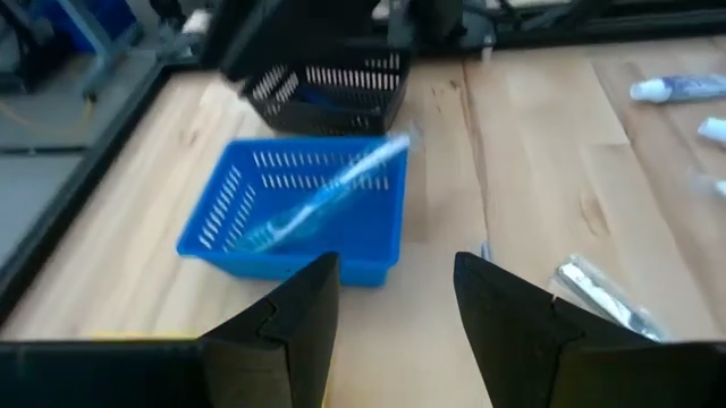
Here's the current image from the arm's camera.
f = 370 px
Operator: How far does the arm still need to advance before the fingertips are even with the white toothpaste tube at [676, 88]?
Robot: approximately 27 centimeters
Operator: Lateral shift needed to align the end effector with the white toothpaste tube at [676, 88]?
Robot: right 28 centimeters
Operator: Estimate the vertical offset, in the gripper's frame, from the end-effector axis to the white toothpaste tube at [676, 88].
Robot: up 4 centimeters
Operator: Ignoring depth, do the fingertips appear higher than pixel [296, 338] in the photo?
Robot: yes
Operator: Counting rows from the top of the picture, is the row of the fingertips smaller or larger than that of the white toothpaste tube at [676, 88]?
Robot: larger
